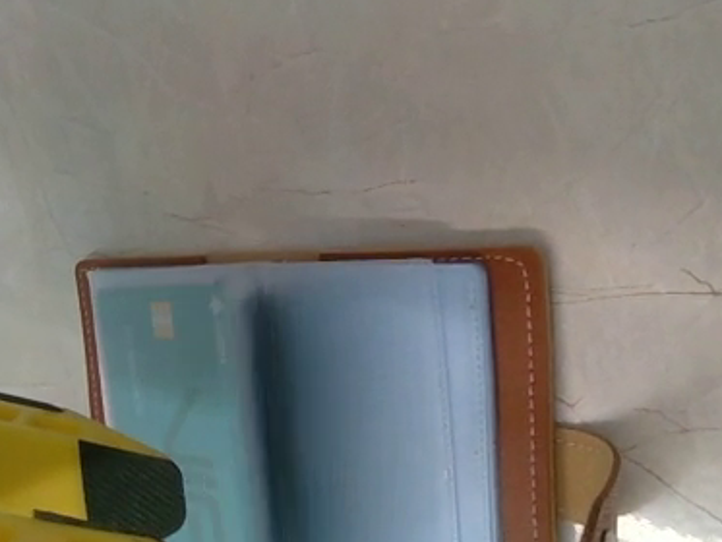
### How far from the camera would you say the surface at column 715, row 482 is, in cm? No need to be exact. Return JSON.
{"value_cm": 15}

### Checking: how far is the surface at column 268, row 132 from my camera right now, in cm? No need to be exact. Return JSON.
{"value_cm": 20}

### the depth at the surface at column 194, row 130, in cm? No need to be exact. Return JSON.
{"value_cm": 22}

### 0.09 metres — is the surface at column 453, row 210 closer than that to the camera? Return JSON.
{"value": false}

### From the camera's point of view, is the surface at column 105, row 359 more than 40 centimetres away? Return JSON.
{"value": false}

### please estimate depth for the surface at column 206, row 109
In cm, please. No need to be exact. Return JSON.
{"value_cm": 22}

